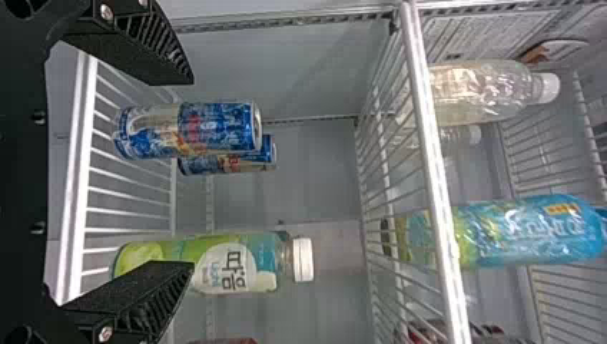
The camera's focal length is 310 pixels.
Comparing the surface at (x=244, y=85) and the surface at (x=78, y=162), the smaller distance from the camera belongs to the surface at (x=78, y=162).
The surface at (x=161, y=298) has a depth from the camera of 0.136 m.
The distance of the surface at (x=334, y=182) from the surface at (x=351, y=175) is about 0.035 m.
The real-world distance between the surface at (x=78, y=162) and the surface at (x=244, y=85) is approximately 0.240 m.
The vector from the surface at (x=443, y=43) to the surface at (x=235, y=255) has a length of 0.335 m.
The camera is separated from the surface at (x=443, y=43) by 0.371 m.
